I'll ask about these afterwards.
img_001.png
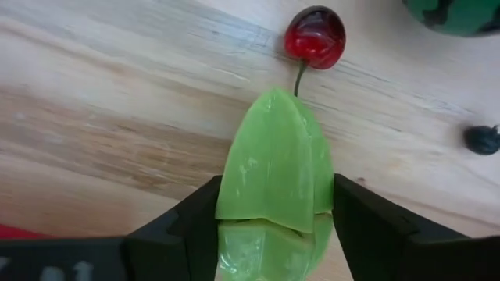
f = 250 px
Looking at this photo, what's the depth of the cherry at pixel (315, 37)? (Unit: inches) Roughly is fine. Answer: 4
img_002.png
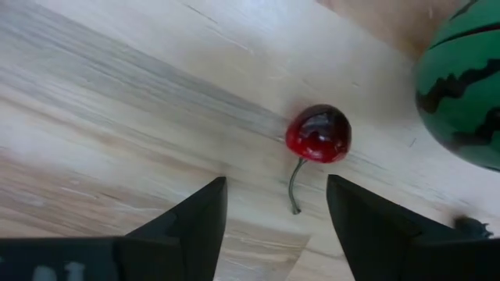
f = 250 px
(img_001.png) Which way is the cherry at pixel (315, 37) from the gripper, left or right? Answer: right
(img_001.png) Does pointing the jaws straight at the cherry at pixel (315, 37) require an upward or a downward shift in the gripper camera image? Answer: up
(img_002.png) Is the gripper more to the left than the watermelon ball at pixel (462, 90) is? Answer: Yes
